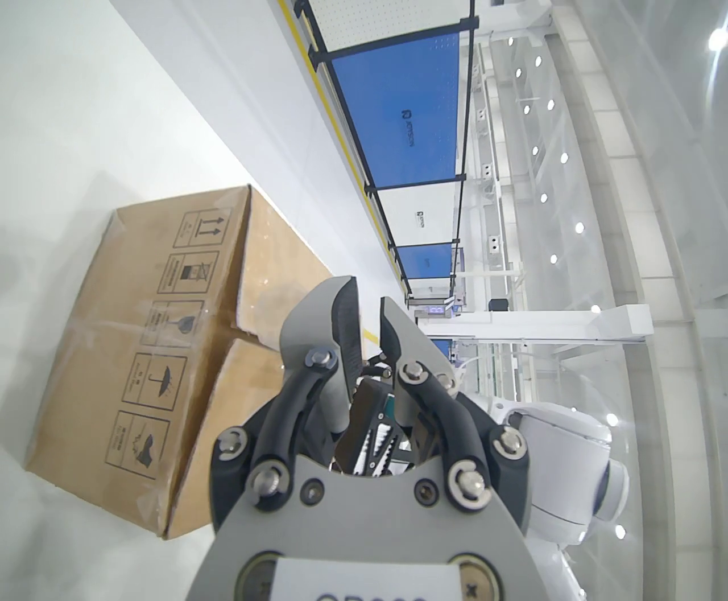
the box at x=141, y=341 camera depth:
0.18 m
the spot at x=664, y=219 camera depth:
4.24 m
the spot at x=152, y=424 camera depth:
0.16 m
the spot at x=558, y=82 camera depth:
5.58 m
